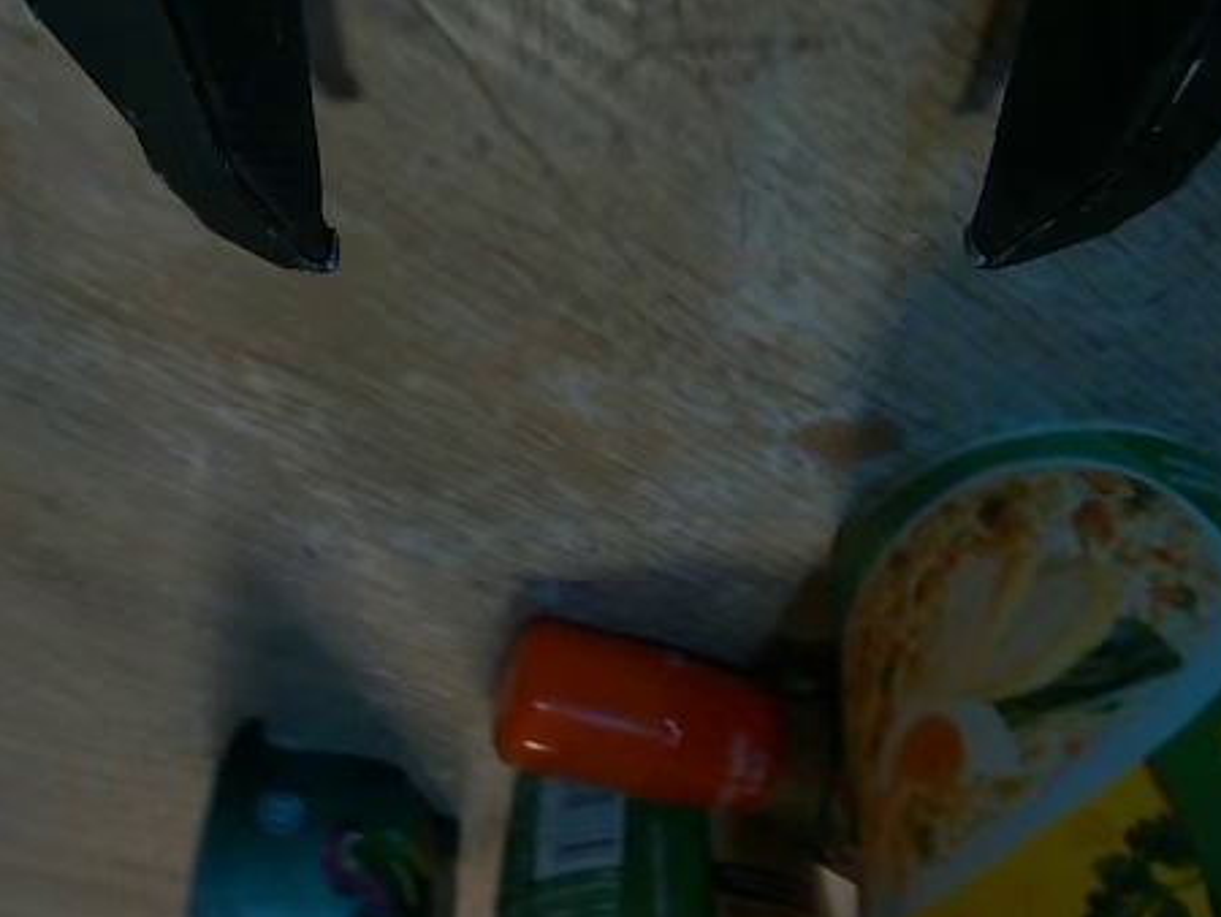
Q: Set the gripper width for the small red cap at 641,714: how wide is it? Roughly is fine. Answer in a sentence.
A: The span of the small red cap at 641,714 from edge to edge is 28mm.
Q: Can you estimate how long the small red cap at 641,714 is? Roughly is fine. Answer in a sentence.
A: In the real world, the longest dimension of the small red cap at 641,714 is about 57mm.
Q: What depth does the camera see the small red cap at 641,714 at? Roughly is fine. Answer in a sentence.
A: Along the camera's viewing axis, the small red cap at 641,714 is 202mm out.
